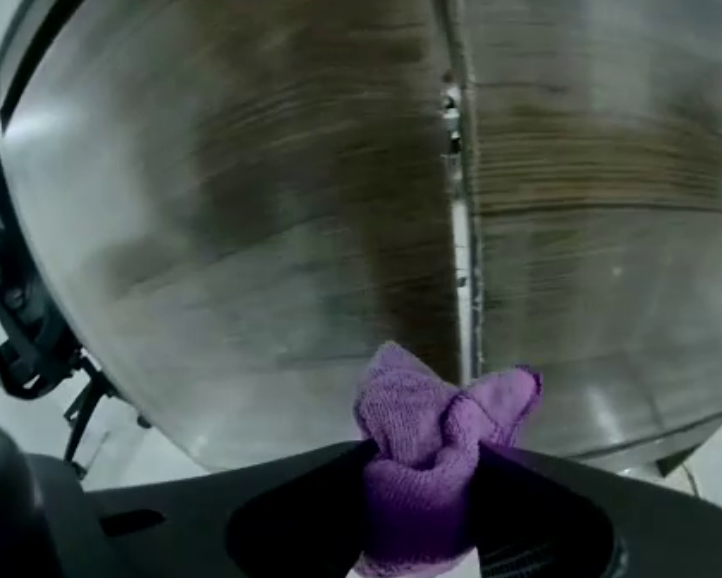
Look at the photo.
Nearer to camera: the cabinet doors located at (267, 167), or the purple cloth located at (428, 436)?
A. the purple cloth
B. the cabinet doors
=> A
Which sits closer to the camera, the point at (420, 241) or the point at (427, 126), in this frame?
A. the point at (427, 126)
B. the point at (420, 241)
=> A
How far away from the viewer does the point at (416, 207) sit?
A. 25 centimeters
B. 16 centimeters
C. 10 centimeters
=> C
